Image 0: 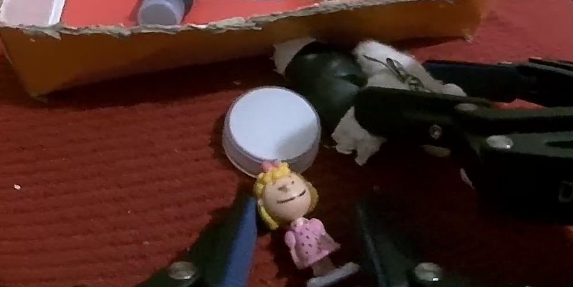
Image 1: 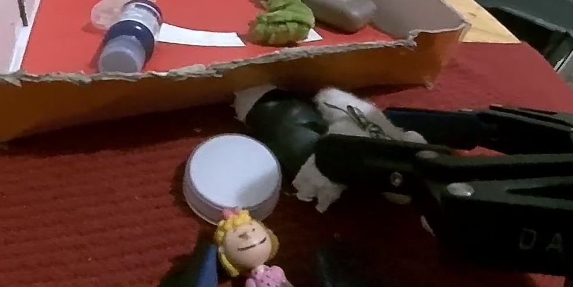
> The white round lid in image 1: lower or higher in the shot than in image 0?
Lower
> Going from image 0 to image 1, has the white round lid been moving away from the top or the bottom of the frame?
The top
